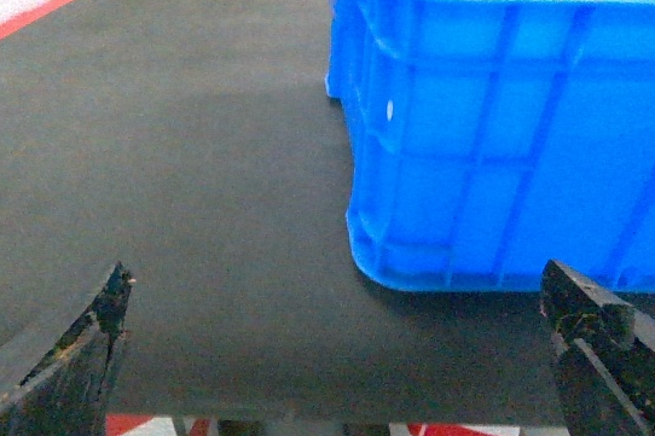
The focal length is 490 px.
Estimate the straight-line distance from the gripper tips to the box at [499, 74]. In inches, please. 5.8 in, roughly.
